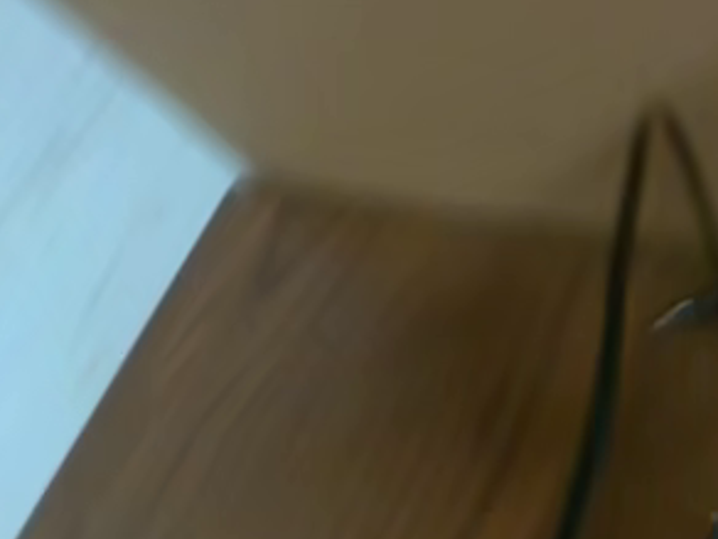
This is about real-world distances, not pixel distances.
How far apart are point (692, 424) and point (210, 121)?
1.069 ft

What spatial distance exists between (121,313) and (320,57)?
248 millimetres

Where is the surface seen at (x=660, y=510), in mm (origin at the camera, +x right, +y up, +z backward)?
(116, -93, -316)

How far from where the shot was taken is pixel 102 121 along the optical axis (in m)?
0.499

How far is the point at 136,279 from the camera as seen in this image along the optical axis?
20.95 inches

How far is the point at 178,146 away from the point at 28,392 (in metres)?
0.191

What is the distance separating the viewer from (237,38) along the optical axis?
0.389 meters

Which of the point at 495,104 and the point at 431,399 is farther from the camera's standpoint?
the point at 431,399

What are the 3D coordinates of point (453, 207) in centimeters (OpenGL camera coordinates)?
(5.0, 3.3, -44.7)

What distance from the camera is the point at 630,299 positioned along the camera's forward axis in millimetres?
373

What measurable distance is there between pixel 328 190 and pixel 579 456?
0.779 ft

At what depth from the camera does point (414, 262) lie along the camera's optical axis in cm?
46.0

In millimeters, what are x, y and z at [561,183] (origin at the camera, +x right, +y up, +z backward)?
(90, 38, -372)

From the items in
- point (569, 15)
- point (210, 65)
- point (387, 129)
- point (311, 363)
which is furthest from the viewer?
point (311, 363)

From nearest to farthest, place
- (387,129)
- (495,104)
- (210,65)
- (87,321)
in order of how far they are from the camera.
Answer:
(495,104), (387,129), (210,65), (87,321)

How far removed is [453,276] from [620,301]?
3.66 inches

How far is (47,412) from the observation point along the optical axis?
503mm

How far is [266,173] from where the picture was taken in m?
0.539

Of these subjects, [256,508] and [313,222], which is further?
[313,222]

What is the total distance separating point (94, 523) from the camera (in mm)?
491

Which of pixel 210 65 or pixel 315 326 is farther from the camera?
pixel 315 326

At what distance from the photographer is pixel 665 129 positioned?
0.306m

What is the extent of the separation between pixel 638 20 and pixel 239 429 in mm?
309
